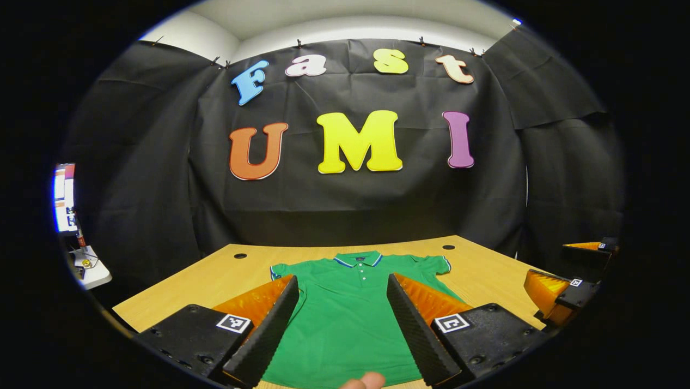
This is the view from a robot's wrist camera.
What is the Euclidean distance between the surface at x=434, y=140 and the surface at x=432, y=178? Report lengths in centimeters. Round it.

19

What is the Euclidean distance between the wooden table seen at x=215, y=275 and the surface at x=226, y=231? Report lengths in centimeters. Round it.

37

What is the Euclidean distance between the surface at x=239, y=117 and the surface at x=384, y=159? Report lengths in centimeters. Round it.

74

